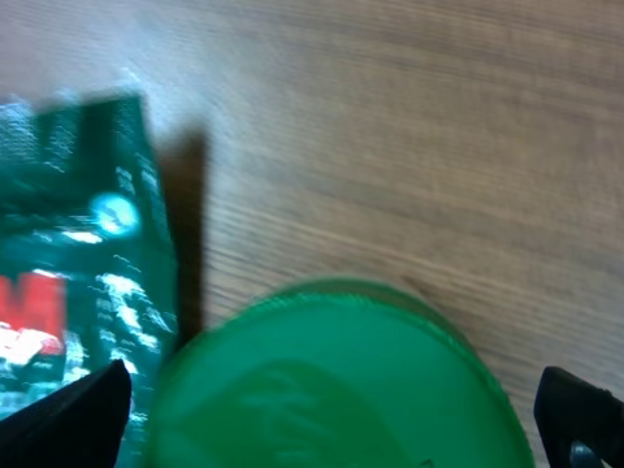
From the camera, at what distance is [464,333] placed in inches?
5.68

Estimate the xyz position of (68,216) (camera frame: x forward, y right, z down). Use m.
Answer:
(0.154, -0.087, -0.006)

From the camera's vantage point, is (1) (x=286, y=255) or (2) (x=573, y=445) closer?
(2) (x=573, y=445)

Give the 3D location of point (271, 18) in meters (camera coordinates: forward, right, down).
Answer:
(0.161, -0.015, -0.082)

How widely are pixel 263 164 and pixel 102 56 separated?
0.080 metres

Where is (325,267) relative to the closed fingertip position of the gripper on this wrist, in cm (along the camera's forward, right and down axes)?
(5.8, 0.1, -2.3)

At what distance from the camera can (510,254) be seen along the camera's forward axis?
0.143 meters

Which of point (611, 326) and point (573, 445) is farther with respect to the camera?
point (611, 326)

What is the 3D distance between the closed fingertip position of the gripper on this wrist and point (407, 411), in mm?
30

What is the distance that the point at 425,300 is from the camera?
0.147m

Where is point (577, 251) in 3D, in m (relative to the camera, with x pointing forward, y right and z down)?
(0.140, 0.092, 0.006)

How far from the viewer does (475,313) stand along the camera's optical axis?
0.144 meters

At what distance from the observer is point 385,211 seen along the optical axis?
151 millimetres

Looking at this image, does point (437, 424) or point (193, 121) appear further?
point (193, 121)

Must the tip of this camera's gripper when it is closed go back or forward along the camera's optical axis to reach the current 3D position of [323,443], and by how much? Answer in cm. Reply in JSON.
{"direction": "back", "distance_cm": 2.5}

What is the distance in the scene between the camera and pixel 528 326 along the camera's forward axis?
0.141 m

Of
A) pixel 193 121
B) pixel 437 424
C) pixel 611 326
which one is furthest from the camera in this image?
pixel 193 121

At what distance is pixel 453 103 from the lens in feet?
0.488

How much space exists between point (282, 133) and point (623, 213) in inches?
4.84

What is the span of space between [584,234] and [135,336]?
15.9cm

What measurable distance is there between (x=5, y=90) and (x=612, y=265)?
0.791 ft

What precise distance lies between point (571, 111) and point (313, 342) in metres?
0.130

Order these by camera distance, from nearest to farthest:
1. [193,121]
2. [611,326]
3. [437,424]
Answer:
[437,424], [611,326], [193,121]

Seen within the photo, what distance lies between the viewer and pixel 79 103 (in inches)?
5.65

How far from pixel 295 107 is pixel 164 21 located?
0.210 ft

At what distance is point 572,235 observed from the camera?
0.140 m

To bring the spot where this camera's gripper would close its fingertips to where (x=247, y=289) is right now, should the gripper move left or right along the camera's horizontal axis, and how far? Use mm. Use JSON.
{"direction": "left", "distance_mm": 28}
